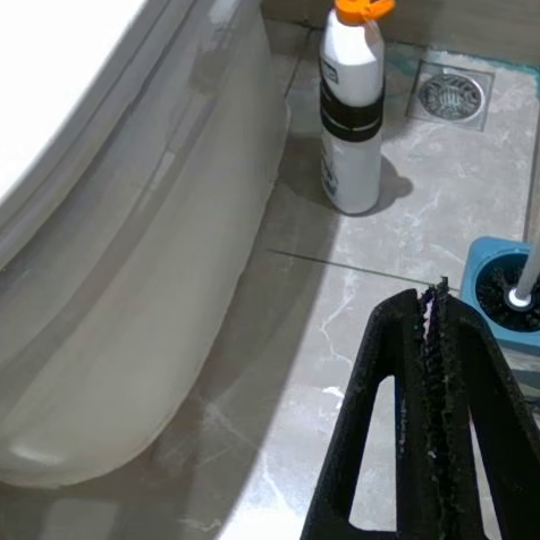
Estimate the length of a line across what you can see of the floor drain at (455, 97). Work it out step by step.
True size ≈ 7.7 cm
Endpoints: (419, 88), (481, 104)
Size in the image = sqrt((481 - 419)^2 + (104 - 88)^2) = 64 px
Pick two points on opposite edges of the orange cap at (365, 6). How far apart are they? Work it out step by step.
True size ≈ 5.0 cm
Endpoints: (335, 6), (394, 6)
Size in the image = 394 - 335 = 59 px
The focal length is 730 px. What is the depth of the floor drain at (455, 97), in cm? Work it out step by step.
Depth = focal length * true size / size in the image = 730 * 7.7 / 64 = 87.8 cm
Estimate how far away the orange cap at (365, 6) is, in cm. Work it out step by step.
Depth = focal length * true size / size in the image = 730 * 5.0 / 59 = 61.9 cm
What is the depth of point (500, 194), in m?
0.809
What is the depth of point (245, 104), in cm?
68.9
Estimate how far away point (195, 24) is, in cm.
39.7
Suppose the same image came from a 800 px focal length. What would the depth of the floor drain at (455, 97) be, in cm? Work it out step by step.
Depth = focal length * true size / size in the image = 800 * 7.7 / 64 = 96.2 cm
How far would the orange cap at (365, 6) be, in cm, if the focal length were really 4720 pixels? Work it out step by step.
Depth = focal length * true size / size in the image = 4720 * 5.0 / 59 = 400.0 cm
